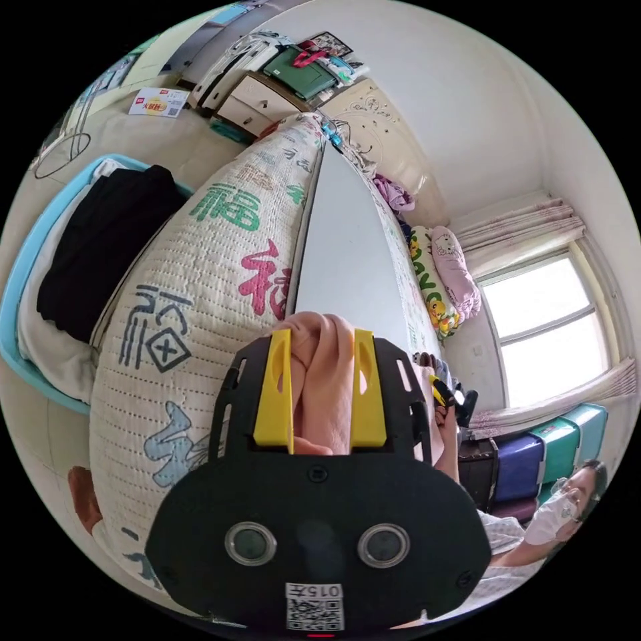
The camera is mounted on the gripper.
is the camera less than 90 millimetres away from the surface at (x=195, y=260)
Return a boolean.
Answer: False
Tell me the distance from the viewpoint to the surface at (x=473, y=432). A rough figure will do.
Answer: Approx. 1190 millimetres.
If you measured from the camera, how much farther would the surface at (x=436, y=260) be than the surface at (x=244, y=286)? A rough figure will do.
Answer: Approx. 1262 millimetres.
